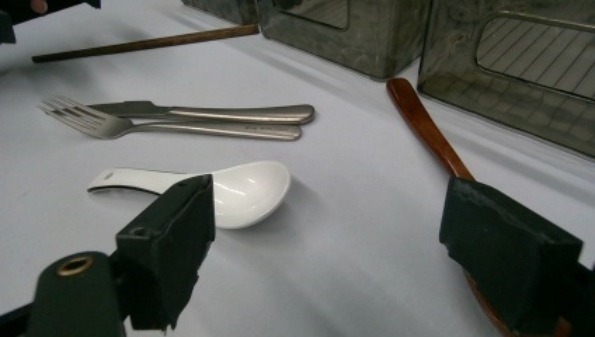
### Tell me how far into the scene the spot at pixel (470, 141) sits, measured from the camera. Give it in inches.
roughly 6.9in

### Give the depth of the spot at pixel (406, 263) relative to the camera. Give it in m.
roughly 0.133m

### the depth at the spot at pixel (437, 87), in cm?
roughly 19.6cm

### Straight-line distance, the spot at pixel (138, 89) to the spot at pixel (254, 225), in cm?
roughly 19.0cm

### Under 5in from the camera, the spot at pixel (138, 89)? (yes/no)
no

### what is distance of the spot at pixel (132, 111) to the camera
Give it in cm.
roughly 23.8cm

